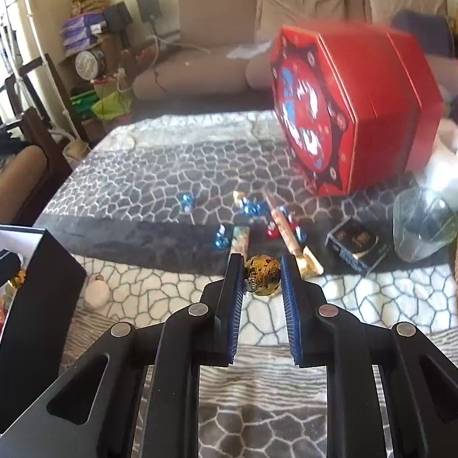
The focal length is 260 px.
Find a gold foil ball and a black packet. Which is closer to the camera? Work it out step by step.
Gold foil ball: pixel (263, 274), depth ≈ 11.7 cm
Black packet: pixel (357, 241), depth ≈ 31.3 cm
Compare the depths: 11.7 < 31.3
Closer: gold foil ball
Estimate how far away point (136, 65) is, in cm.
112.1
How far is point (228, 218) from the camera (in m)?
0.41
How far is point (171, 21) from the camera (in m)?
1.48
